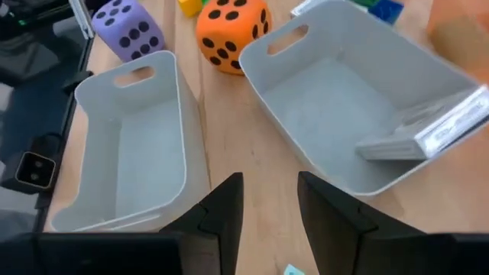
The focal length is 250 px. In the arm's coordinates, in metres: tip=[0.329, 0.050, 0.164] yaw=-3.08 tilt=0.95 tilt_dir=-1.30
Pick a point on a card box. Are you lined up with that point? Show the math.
Card box: at (435, 134)
Spot straight below the gripper: (303, 241)
Offset right in the image ~ 0.105 m
Offset up in the image ~ 0.051 m
Image right, in the arm's axes = (cos(yaw), sin(yaw)) = (cos(-3.08), sin(-3.08)) = (-0.998, -0.062)
Image up, in the arm's axes = (-sin(yaw), cos(yaw)) = (0.062, -0.998)
Move = offset right * image right + offset up * image up = 0.105 * (-0.998, -0.062) + 0.051 * (0.062, -0.998) = (-0.102, -0.057) m
New position = tip + move = (0.329, 0.050) + (-0.102, -0.057) = (0.227, -0.007) m
Distance to move = sqrt((-0.102)**2 + (-0.057)**2) = 0.117 m
Lined up (within 0.02 m)? 0.117 >= 0.02, so no
